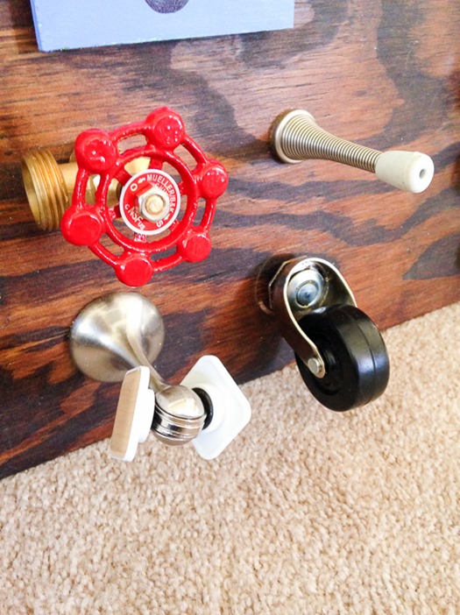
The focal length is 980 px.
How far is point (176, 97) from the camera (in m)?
0.348
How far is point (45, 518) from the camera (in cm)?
36.4
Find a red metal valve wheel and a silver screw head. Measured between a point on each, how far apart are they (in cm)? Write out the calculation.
Red metal valve wheel: at (145, 198), depth ≈ 30.9 cm
Silver screw head: at (307, 288), depth ≈ 40.3 cm
Offset in the image plane ≈ 6.4 cm
Depth offset = 40.3 − 30.9 = 9.4 cm
Straight-line distance = √(offset in the image plane² + depth offset²) = √(6.4² + 9.4²) = 11.4 cm
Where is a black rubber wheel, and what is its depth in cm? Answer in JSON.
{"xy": [345, 357], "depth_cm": 37.0}
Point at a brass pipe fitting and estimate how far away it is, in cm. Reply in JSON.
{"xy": [61, 186], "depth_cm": 31.8}
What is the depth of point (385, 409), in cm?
41.4
